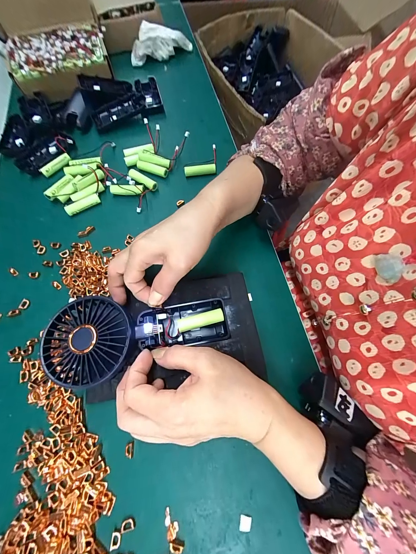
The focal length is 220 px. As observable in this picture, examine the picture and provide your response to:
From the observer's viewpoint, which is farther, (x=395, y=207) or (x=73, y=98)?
(x=73, y=98)

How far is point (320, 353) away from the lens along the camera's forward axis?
28.5 cm

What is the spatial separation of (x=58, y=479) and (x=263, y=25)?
3.163 feet

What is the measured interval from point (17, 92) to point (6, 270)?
35.6cm

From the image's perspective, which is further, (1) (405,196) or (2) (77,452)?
(2) (77,452)

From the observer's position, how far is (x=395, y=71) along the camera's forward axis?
186 mm

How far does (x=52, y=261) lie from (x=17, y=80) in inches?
14.66

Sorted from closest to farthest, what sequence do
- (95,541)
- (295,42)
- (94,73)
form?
(95,541)
(94,73)
(295,42)

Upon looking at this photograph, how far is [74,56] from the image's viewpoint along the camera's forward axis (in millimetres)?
409

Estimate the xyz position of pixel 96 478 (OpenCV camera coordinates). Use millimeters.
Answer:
(-108, 195, 215)

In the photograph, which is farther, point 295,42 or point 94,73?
point 295,42

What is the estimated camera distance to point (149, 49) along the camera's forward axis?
0.46 meters

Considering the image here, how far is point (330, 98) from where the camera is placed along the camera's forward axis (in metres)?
0.25

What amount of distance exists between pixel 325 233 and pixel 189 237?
14.6 cm

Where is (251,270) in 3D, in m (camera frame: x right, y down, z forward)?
(0.058, -0.009, 0.297)

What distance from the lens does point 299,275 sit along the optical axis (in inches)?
10.84

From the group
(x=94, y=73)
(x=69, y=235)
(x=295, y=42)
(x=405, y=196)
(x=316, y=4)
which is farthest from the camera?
(x=316, y=4)

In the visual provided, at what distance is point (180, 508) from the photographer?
0.684 feet

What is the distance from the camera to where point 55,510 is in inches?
8.07

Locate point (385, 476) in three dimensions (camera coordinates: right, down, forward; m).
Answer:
(0.133, 0.150, 0.166)

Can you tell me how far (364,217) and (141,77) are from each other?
0.49 meters

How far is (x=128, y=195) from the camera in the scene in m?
0.35

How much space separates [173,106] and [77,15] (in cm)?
43.2
